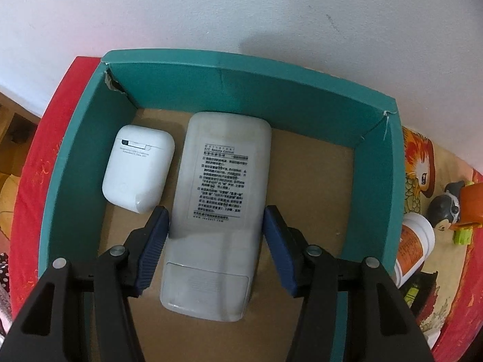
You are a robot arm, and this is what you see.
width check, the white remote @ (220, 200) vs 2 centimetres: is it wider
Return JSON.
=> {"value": true}
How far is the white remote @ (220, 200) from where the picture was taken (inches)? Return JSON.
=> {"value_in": 4.0}
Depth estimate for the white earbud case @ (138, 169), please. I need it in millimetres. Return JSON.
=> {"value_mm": 112}
